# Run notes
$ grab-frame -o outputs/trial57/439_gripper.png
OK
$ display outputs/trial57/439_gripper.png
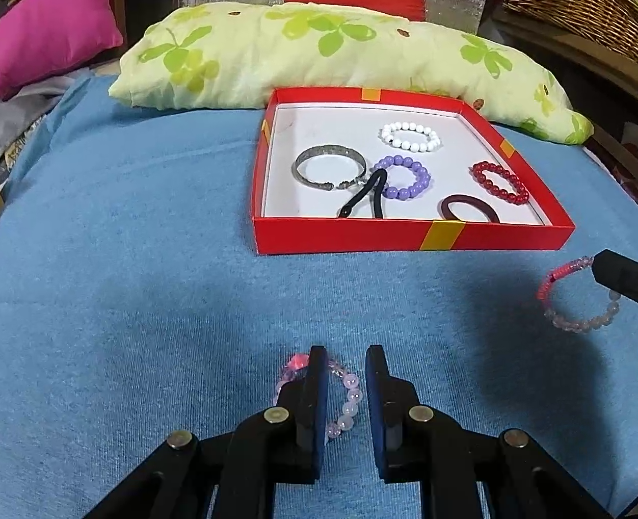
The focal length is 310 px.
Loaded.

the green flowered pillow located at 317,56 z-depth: 32.5 centimetres.
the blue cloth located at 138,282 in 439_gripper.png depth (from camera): 18.5 centimetres.
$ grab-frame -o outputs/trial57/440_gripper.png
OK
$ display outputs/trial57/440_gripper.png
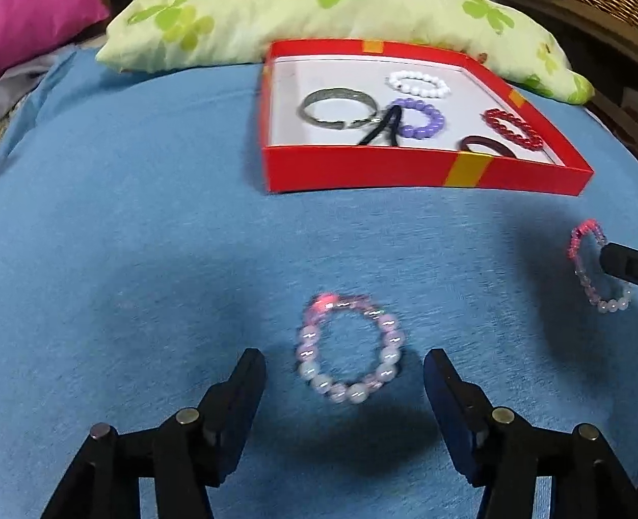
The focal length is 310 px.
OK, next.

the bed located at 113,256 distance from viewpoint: 15.0 centimetres.
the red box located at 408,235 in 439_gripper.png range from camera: 19.5 centimetres.
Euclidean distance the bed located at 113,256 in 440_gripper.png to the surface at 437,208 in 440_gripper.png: 19.0 centimetres.
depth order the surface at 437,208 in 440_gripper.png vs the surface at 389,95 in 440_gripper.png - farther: The surface at 389,95 in 440_gripper.png.
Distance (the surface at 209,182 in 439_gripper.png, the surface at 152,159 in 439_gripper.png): 9.6 centimetres.
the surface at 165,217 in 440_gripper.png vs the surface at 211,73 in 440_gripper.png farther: The surface at 211,73 in 440_gripper.png.
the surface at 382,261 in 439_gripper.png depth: 20.0 centimetres.
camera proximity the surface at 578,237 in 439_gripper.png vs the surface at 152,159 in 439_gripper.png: The surface at 578,237 in 439_gripper.png.
